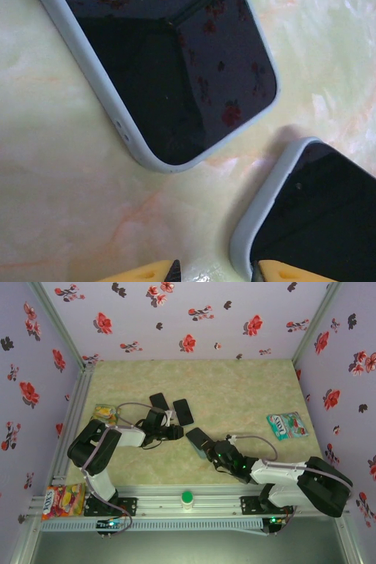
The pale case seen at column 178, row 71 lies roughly 62 mm from the fingertips.
